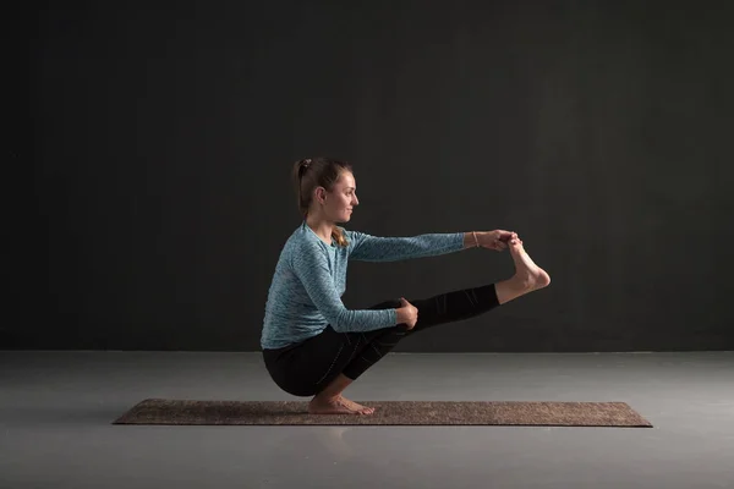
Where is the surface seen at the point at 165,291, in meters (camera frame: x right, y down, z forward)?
(-1.00, 0.23, 5.60)

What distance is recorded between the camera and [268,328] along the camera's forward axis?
144 inches

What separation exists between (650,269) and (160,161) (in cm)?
249

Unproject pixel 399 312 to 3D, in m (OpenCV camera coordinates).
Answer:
(0.10, 0.21, 3.45)

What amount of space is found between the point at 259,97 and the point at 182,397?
1899 millimetres

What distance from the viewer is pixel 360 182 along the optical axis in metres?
5.58

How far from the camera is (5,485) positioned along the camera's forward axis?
9.02ft

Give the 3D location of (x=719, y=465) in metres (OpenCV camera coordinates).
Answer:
(0.95, 0.59, 3.02)

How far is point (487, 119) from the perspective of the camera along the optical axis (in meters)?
5.56

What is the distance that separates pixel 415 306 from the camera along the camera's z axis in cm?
357

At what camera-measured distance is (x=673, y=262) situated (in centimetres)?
557

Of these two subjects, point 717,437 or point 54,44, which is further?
point 54,44

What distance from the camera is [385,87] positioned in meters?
5.56

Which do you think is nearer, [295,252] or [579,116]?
[295,252]

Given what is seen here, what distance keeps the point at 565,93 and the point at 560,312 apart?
108 cm

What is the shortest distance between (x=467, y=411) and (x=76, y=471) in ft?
4.66

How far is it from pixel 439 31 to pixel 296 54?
0.72m

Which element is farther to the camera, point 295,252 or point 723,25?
point 723,25

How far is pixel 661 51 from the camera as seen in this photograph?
5539mm

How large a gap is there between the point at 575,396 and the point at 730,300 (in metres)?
1.72

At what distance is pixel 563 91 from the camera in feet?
18.2
